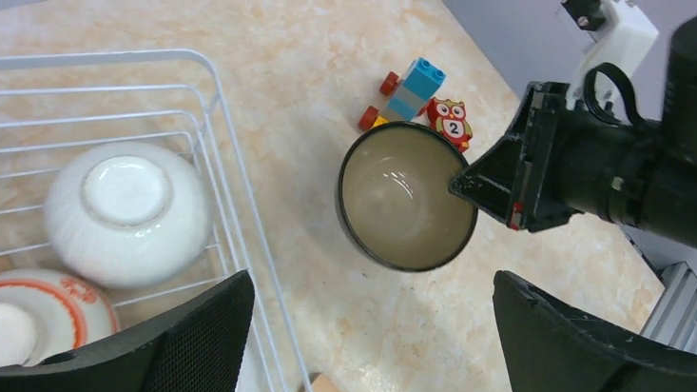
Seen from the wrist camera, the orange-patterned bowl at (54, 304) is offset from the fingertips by 20.6 cm to the left.
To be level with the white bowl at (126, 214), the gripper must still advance 10.5 cm.
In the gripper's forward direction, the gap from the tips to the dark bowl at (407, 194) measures 18.9 cm.
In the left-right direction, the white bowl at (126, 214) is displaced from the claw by 16.8 cm to the left.
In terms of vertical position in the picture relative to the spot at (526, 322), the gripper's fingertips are further up.
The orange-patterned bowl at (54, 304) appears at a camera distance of 26.2 cm.
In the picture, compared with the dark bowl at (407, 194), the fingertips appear lower.
